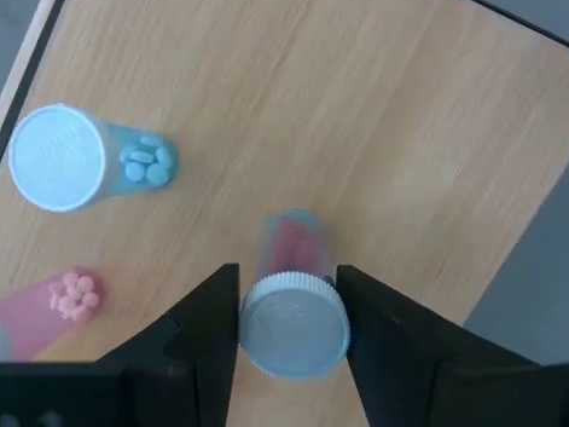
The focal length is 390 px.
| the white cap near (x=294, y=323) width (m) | 0.024 |
